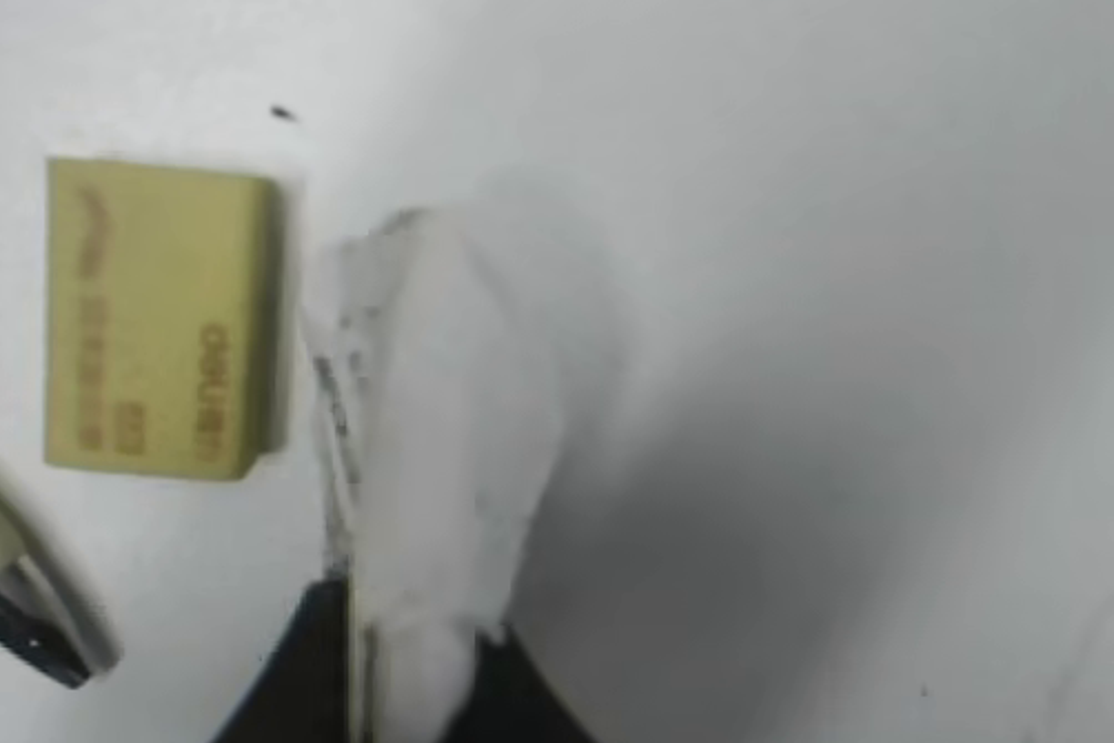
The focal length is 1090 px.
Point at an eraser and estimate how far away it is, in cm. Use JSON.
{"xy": [165, 256], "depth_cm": 10.5}
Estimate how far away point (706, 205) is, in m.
0.11
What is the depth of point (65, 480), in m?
0.12
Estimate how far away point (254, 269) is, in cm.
10.8
